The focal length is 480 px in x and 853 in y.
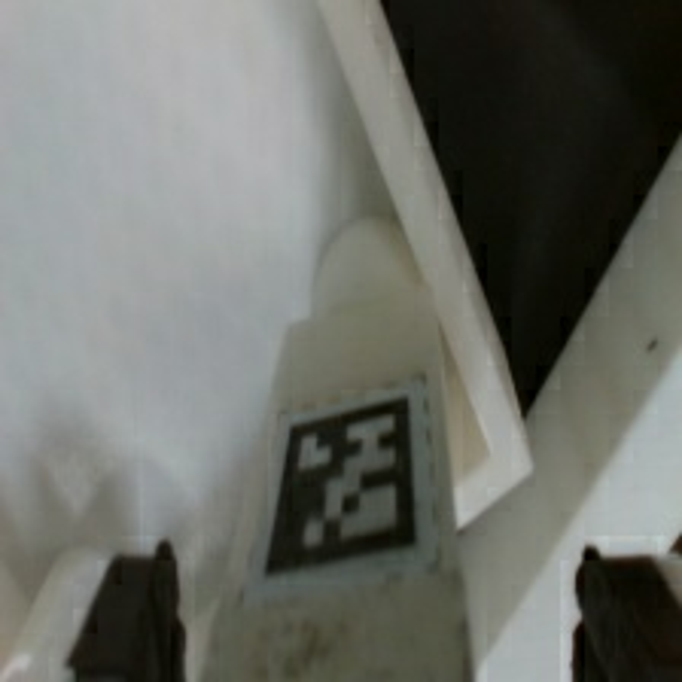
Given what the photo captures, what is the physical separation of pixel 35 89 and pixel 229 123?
4.9 centimetres

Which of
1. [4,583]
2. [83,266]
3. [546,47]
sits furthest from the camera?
[4,583]

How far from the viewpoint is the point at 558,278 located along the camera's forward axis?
0.125m

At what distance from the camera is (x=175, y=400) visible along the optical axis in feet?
0.468

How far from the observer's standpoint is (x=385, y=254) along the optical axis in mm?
122

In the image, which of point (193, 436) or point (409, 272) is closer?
point (409, 272)

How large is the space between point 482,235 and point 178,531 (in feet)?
0.350

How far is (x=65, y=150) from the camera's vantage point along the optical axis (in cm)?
12.4

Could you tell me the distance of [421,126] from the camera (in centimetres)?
11.1

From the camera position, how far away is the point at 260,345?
0.135m

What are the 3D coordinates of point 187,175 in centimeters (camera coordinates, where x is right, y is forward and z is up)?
(-4.1, 12.4, 2.3)

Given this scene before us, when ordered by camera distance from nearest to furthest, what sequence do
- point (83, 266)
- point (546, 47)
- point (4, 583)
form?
point (546, 47) → point (83, 266) → point (4, 583)

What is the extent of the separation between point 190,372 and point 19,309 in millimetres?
49

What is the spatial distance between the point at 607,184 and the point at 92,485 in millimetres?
156

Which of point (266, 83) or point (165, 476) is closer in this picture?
point (266, 83)

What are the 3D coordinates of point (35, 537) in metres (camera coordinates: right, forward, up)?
(-0.104, 0.162, -0.038)

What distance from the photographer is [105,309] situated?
13.6cm

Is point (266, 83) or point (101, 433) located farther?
point (101, 433)

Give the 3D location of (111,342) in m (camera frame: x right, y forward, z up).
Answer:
(-0.068, 0.139, -0.001)

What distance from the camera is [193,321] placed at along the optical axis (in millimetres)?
135

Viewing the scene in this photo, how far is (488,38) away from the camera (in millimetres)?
110

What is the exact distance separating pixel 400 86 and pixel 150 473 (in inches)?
3.98

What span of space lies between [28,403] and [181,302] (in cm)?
5.5
